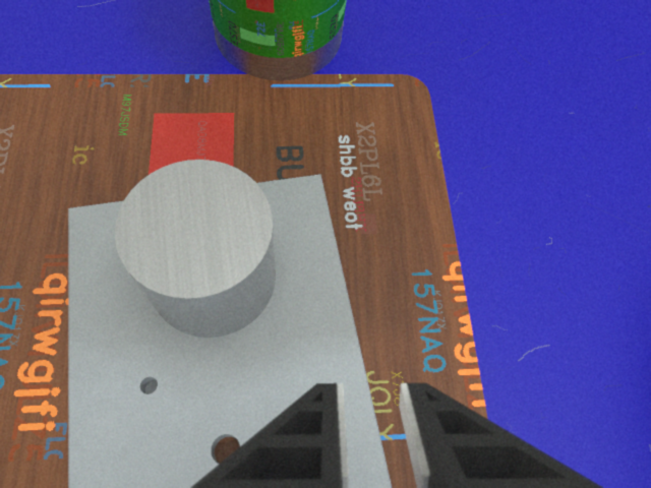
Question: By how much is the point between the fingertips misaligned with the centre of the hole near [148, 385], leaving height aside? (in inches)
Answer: 3

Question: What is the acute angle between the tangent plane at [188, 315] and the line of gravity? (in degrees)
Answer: 0

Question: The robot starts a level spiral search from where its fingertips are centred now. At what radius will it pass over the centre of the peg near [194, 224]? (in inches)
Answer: 3

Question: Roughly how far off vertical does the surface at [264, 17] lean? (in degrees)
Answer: 0

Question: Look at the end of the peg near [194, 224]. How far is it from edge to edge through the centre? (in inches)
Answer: 2

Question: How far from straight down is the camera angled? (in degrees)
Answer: 25

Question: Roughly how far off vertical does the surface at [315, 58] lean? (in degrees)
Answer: 0

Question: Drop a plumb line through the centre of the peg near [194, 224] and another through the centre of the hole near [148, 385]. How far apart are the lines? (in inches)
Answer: 2

